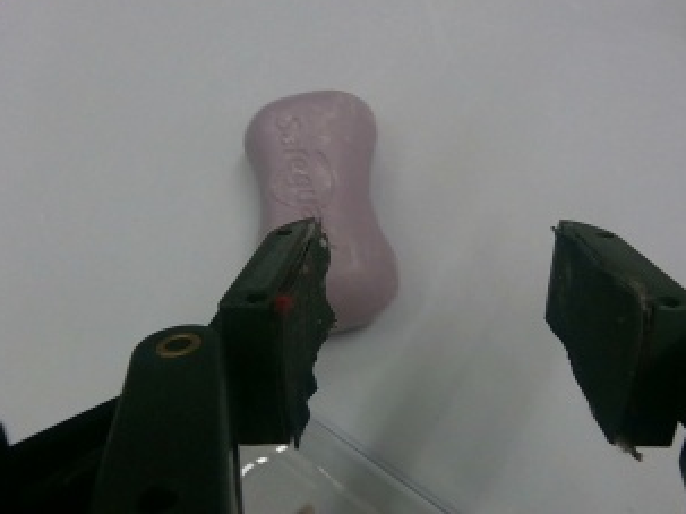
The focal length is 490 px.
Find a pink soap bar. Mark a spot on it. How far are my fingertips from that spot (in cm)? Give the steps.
Where the fingertips would meet: pixel (438, 251), depth ~ 11.2 cm
Pink soap bar: pixel (311, 132), depth ~ 17.3 cm
Forward = object depth - fingertip depth = 17.3 - 11.2 = 6.1 cm
Right of the fingertips ~ -3.9 cm
Down from the fingertips ~ -4.1 cm
Straight-line distance = sqrt(forward**2 + right**2 + down**2) = sqrt(6.1**2 + (-3.9)**2 + (-4.1)**2) = 8.3 cm
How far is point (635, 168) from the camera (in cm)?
19.0
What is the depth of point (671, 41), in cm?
21.1
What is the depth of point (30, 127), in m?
0.230
